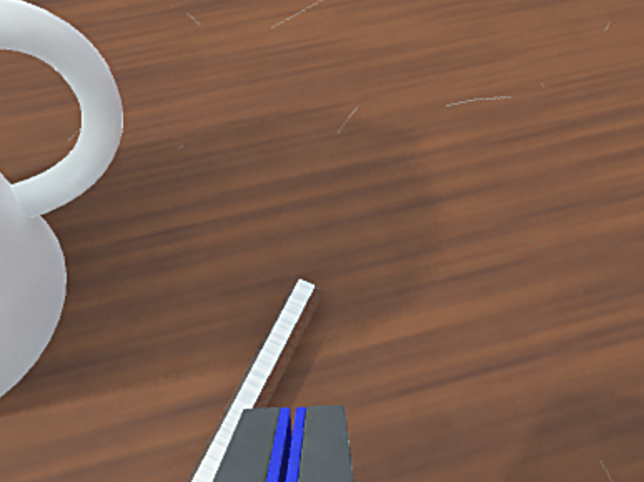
Question: What's the depth to the surface at x=330, y=329?
Answer: 16.8 cm

Question: Find which of the surface at x=476, y=275 and the hex key at x=245, y=396 lies farther from the camera.
Answer: the surface at x=476, y=275

Question: Could you check if the surface at x=133, y=85 is closer to the camera than 40 cm?
Answer: yep

